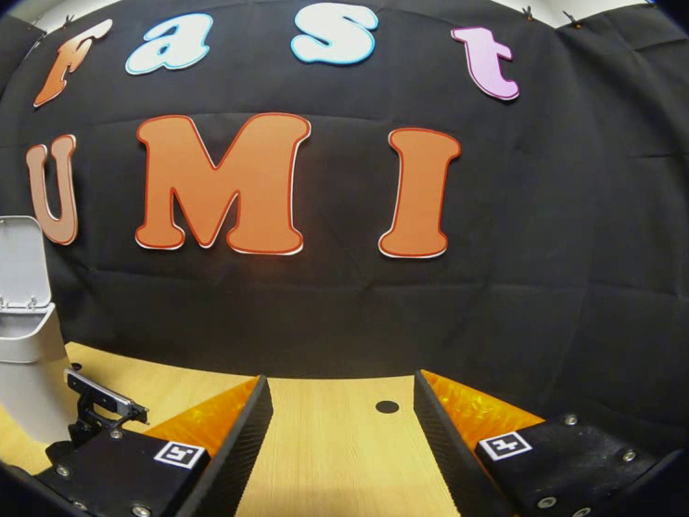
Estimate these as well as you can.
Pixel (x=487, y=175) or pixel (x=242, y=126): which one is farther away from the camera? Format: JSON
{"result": "pixel (x=487, y=175)"}
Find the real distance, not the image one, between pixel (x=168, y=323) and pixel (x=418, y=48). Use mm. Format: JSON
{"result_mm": 902}
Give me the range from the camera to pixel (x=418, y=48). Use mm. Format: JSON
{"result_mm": 488}
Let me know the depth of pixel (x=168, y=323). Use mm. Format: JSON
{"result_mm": 570}
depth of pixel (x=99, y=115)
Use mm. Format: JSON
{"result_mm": 424}
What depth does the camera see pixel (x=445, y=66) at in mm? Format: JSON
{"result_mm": 504}
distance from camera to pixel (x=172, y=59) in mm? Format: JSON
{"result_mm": 425}
